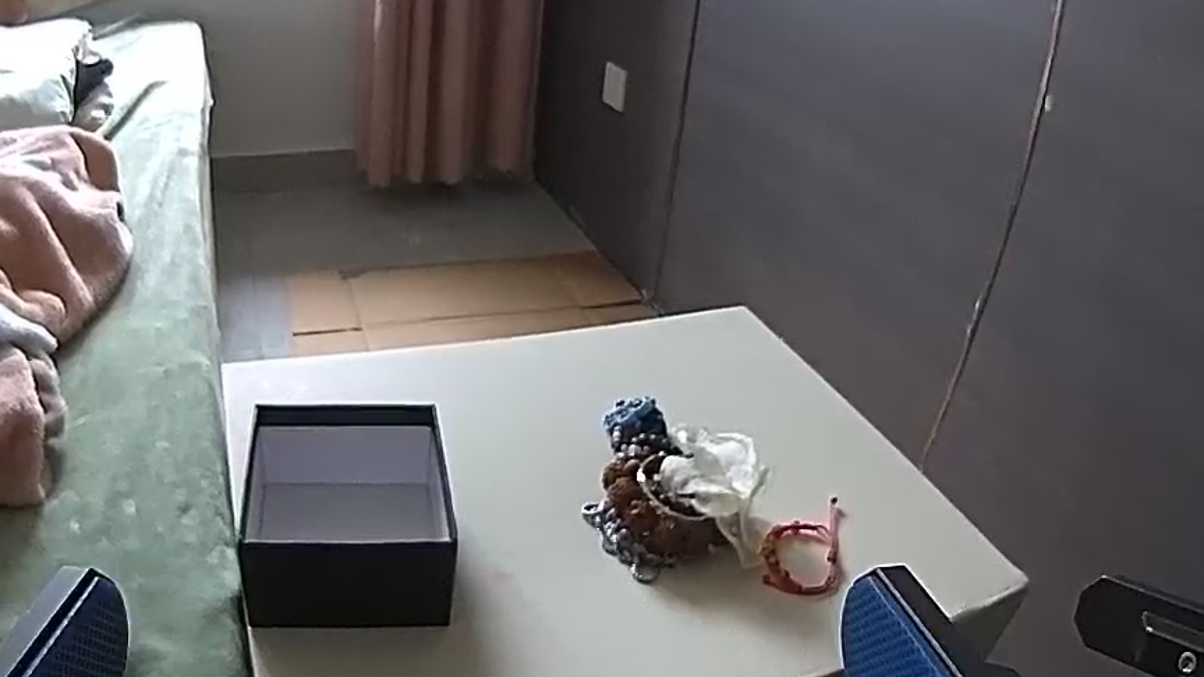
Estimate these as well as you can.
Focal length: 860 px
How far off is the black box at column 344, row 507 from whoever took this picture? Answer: 419 millimetres
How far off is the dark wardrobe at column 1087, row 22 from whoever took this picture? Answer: 652 millimetres
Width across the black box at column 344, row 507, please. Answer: 106 millimetres
